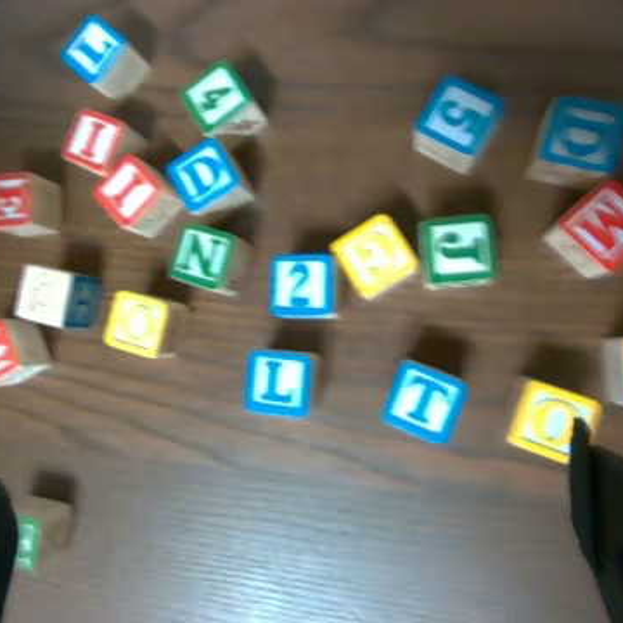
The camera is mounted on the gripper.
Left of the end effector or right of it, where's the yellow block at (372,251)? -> It's right for the yellow block at (372,251).
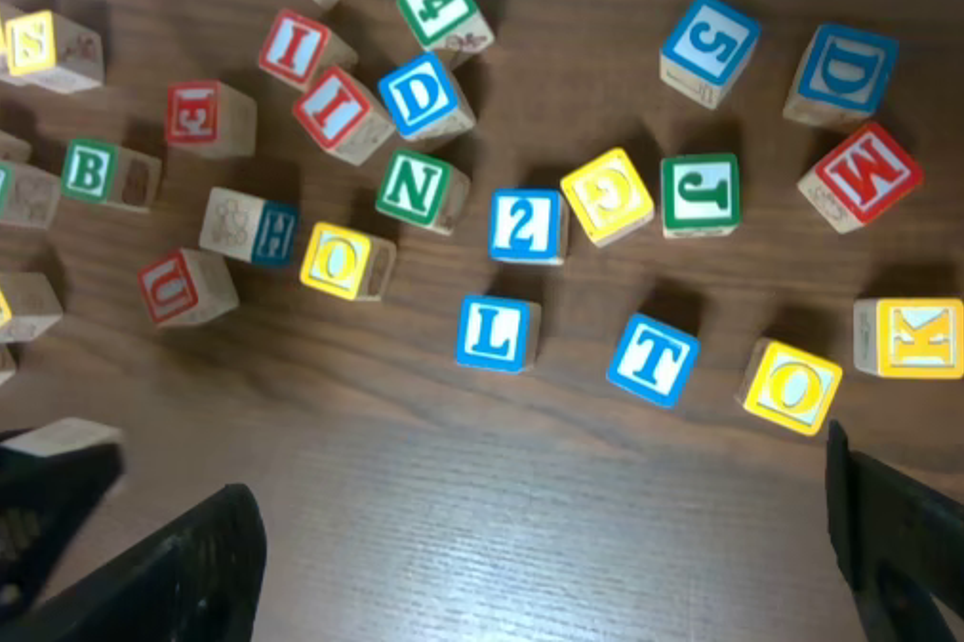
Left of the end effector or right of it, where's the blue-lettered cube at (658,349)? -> It's right for the blue-lettered cube at (658,349).
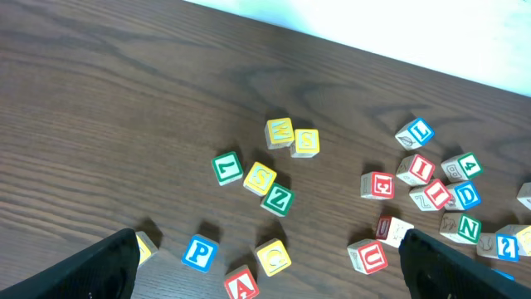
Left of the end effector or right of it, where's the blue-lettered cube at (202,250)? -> It's left for the blue-lettered cube at (202,250).
